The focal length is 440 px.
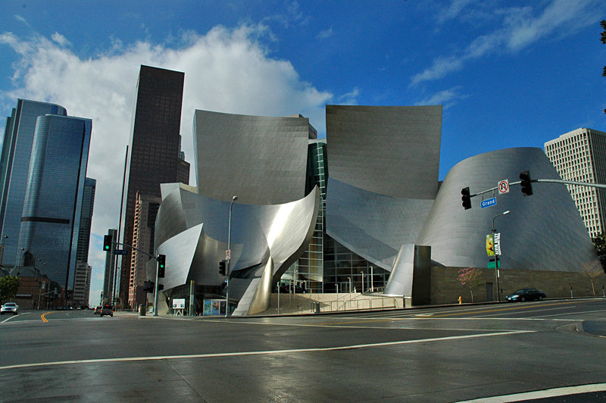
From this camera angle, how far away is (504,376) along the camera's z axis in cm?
600

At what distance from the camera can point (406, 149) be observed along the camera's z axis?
51.1m

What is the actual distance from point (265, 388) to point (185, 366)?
90.9 inches

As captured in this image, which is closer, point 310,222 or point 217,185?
point 310,222

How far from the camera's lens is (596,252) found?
150 feet

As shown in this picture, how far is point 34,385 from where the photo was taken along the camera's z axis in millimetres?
5609

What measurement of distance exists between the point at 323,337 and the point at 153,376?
21.7ft

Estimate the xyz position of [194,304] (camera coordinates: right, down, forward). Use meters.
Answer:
(-8.85, 8.35, 35.59)

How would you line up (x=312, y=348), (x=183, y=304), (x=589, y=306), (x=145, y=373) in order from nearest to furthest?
(x=145, y=373), (x=312, y=348), (x=589, y=306), (x=183, y=304)

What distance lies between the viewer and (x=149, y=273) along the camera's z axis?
4909 centimetres

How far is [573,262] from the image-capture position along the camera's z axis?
4234 cm

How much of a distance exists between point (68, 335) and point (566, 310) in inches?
893

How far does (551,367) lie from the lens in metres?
6.75

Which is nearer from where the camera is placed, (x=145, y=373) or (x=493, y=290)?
(x=145, y=373)

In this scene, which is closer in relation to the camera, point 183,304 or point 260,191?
point 183,304

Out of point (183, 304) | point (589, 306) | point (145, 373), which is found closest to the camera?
point (145, 373)

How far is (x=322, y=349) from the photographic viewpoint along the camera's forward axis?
30.5 ft

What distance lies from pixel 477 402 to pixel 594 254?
48.1 metres

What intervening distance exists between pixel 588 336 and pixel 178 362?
33.6 ft

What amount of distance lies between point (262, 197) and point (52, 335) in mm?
38573

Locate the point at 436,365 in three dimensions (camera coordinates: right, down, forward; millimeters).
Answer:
(2144, 2630, 7012)

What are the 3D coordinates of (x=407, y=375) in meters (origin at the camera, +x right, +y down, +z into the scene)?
(1.47, 2.46, 6.18)

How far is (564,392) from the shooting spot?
503cm
